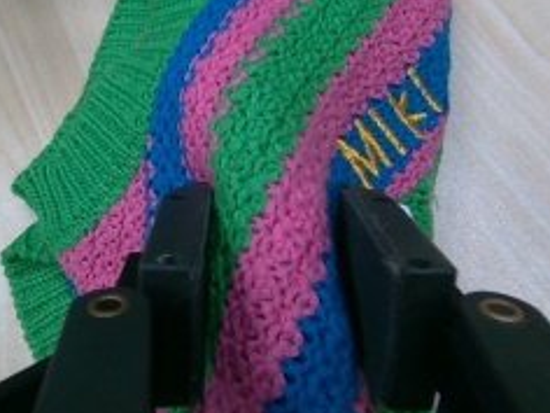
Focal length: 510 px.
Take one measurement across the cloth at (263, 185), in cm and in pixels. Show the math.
True size ~ 11.2 cm
Endpoints: (15, 185), (432, 185)
Size in the image = 432 - 15 = 417 px
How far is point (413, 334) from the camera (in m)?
0.07
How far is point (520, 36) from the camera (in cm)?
14.6
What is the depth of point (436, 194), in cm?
13.4
